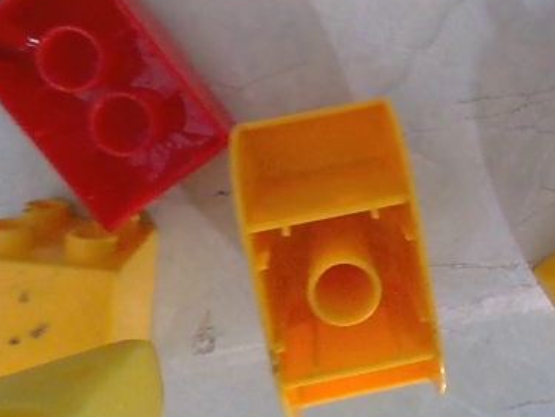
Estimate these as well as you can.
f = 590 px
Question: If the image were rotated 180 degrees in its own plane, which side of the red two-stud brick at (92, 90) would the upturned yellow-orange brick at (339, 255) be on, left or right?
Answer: left

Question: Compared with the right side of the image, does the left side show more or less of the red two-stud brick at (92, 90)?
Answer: more

